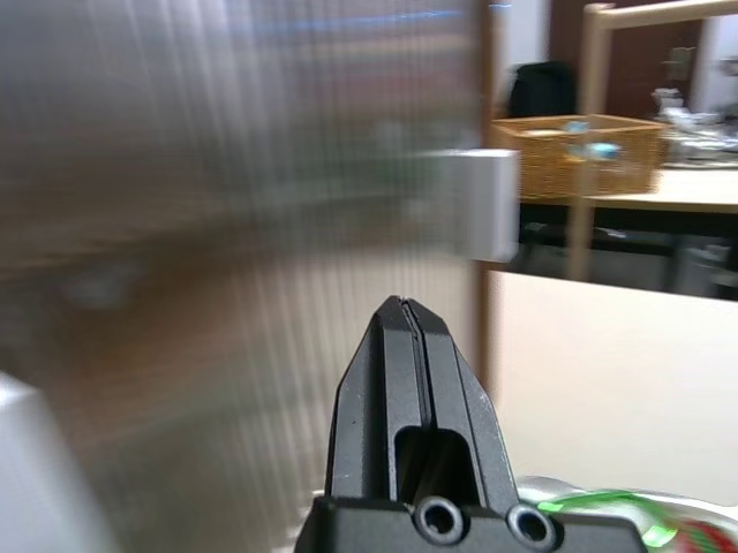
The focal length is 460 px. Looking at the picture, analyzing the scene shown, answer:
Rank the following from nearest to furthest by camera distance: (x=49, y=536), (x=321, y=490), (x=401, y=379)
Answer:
1. (x=401, y=379)
2. (x=49, y=536)
3. (x=321, y=490)

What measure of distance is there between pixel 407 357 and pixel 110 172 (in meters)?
0.069

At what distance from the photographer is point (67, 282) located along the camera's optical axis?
0.085 metres

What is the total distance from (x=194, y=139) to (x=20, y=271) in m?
0.046

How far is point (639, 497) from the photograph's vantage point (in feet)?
0.805

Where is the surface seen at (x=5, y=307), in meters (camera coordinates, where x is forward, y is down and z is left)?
(0.077, 0.005, 0.062)

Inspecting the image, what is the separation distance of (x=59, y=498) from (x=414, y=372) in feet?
0.291

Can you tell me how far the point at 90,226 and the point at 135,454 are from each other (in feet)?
0.194

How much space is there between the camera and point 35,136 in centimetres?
7.8

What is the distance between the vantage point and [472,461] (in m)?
0.066

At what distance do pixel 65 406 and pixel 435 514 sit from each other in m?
0.087

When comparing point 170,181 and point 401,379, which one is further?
point 170,181

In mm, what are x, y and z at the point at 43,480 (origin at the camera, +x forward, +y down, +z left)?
(97, 44, 71)

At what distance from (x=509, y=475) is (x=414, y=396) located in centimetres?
1.8

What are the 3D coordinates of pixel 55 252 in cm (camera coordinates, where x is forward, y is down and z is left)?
(8.3, -0.5, 5.8)

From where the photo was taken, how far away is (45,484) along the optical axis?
0.098 meters

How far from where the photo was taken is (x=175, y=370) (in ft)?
0.364

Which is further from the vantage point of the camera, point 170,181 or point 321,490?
point 321,490

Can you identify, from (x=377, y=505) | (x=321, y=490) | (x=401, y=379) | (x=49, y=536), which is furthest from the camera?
(x=321, y=490)

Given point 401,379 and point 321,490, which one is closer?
point 401,379

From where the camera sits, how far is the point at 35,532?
97mm

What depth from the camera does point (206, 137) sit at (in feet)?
0.352

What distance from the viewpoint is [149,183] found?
0.097 m
